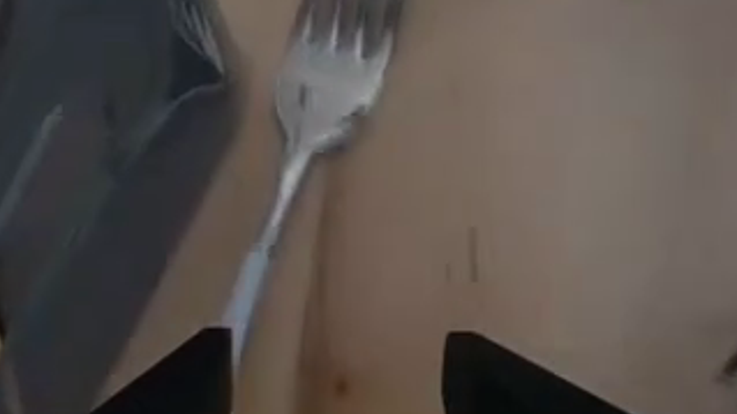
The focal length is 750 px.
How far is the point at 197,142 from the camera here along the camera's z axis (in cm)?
15.4

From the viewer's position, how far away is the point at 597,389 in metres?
0.138

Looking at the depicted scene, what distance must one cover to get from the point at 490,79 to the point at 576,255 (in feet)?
0.126

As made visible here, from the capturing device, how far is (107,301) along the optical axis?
0.479ft

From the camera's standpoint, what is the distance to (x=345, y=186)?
15.1 centimetres

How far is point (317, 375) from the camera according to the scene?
0.469 feet

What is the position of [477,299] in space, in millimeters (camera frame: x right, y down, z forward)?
(20, 18, 144)

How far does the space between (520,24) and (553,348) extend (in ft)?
0.210

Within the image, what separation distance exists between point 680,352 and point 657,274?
0.047 feet

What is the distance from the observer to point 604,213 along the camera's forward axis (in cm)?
14.5

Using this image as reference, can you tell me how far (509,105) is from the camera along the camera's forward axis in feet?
0.499

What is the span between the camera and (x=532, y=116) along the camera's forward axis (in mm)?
151

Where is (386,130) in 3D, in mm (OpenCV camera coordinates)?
(3, -15, 153)

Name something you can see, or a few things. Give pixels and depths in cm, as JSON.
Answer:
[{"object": "silver fork", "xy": [324, 61], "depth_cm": 15.6}]
